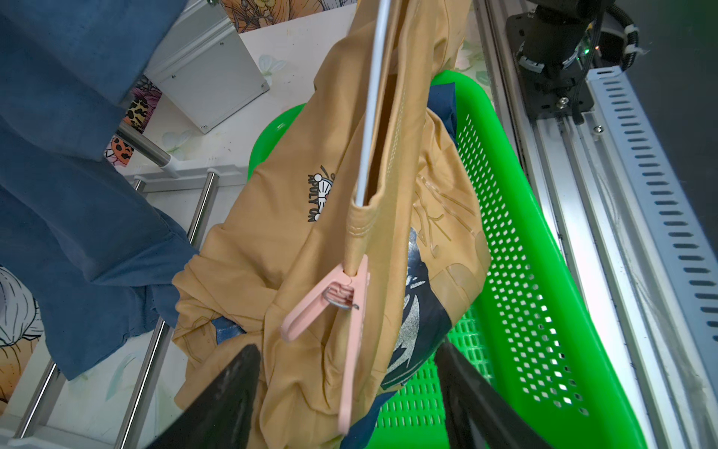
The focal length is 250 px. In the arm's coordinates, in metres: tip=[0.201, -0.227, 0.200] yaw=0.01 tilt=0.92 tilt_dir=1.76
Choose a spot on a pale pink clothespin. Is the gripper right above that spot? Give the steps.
Pale pink clothespin: pixel (337, 299)
Where the gripper would land: (374, 353)
Offset right in the picture ≈ -0.013 m
Offset up in the picture ≈ 0.024 m
Picture right, in the arm's axes = (cos(yaw), sin(yaw)) = (cos(0.01), sin(0.01)) = (1.000, 0.010)
Picture up, in the arm's axes = (-sin(yaw), cos(yaw)) = (-0.010, 1.000)
Move = offset right × picture right + offset up × picture up = -0.013 × (1.000, 0.010) + 0.024 × (-0.010, 1.000) = (-0.013, 0.024) m
Target = tip + move = (0.201, -0.227) + (-0.013, 0.024) = (0.188, -0.203) m
Length of the move = √((-0.013)² + 0.024²) = 0.027 m
Lined up (within 0.02 m)? 0.027 ≥ 0.02, so no
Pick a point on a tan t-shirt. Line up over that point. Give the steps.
Tan t-shirt: pixel (272, 253)
Where the gripper would land: (374, 353)
Offset right in the picture ≈ -0.094 m
Offset up in the picture ≈ 0.074 m
Picture right, in the arm's axes = (cos(yaw), sin(yaw)) = (cos(0.01), sin(0.01)) = (1.000, 0.010)
Picture up, in the arm's axes = (-sin(yaw), cos(yaw)) = (-0.010, 1.000)
Move = offset right × picture right + offset up × picture up = -0.094 × (1.000, 0.010) + 0.074 × (-0.010, 1.000) = (-0.095, 0.073) m
Target = tip + move = (0.201, -0.227) + (-0.095, 0.073) = (0.106, -0.154) m
Length of the move = √((-0.095)² + 0.073²) = 0.120 m
Lined up before moving (within 0.02 m)? 0.120 ≥ 0.02, so no
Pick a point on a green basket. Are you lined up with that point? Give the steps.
Green basket: pixel (544, 291)
Where the gripper would land: (374, 353)
Offset right in the picture ≈ 0.117 m
Offset up in the picture ≈ 0.036 m
Picture right, in the arm's axes = (cos(yaw), sin(yaw)) = (cos(0.01), sin(0.01)) = (1.000, 0.010)
Picture up, in the arm's axes = (-sin(yaw), cos(yaw)) = (-0.010, 1.000)
Move = offset right × picture right + offset up × picture up = 0.117 × (1.000, 0.010) + 0.036 × (-0.010, 1.000) = (0.117, 0.037) m
Target = tip + move = (0.201, -0.227) + (0.117, 0.037) = (0.318, -0.190) m
Length of the move = √(0.117² + 0.037²) = 0.123 m
Lined up (within 0.02 m)? 0.123 ≥ 0.02, so no
